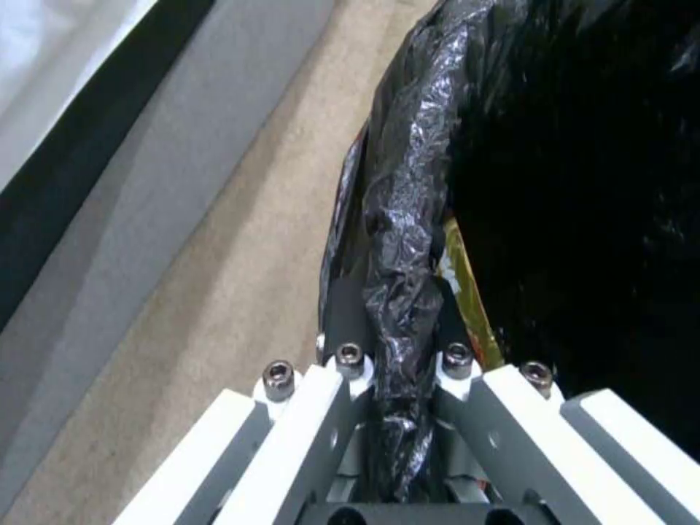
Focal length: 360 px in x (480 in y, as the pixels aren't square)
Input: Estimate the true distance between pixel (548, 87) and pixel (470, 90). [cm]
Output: roughly 6.6 centimeters
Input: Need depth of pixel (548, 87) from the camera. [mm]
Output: roughly 168 millimeters
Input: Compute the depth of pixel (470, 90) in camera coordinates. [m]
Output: roughly 0.129 meters
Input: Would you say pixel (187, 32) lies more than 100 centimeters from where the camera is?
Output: nope
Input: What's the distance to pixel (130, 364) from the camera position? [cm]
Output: roughly 47.8 centimeters
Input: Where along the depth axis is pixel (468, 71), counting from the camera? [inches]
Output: roughly 5.0 inches
